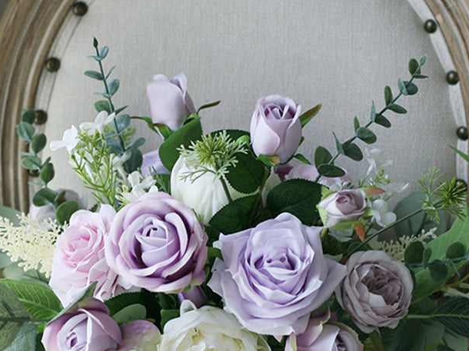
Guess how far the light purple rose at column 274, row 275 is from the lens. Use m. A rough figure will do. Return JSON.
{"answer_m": 0.75}
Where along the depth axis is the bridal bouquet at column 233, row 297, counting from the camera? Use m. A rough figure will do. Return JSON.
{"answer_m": 0.77}
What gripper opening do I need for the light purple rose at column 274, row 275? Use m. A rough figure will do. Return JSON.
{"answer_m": 0.08}
